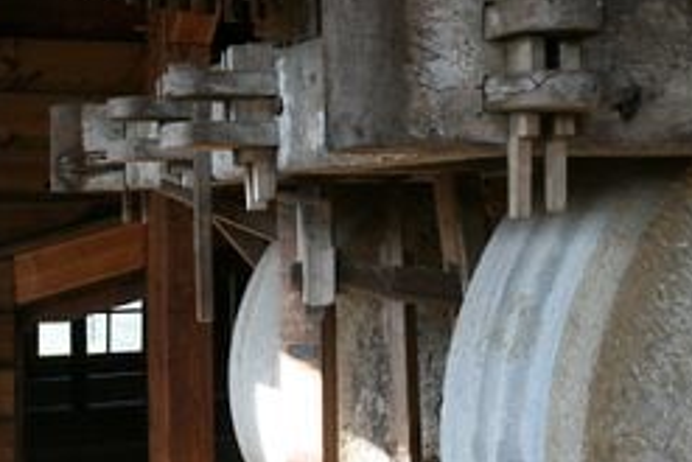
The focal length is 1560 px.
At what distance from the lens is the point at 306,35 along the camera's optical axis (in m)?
3.17

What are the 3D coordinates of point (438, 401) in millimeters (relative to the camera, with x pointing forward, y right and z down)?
(3797, 226, 418)

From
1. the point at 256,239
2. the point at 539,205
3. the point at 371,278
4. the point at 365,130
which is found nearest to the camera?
the point at 365,130

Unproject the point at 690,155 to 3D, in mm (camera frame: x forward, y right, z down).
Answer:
(2231, 494, -108)

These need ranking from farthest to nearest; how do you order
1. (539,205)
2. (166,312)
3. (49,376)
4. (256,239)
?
(49,376) → (166,312) → (256,239) → (539,205)

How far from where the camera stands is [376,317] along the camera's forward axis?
12.5 feet

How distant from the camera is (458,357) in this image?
8.41 ft

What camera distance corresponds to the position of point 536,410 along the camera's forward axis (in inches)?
90.1

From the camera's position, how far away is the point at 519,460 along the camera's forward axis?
2316 mm

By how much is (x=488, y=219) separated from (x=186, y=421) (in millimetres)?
4110

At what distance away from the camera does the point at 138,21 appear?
7.68 metres

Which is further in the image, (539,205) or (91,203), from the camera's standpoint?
(91,203)

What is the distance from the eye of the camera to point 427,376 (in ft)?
12.4

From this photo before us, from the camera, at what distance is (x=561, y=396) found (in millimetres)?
2254

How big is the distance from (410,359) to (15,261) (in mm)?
4166

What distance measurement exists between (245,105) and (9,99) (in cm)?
534

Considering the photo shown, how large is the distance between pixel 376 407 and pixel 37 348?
624 centimetres

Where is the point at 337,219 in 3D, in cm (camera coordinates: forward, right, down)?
(347, -2, -2)

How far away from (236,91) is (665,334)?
739mm

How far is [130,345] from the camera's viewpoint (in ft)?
35.0

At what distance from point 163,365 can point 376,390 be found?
362cm

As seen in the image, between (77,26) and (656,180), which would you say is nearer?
(656,180)

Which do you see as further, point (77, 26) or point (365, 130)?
point (77, 26)
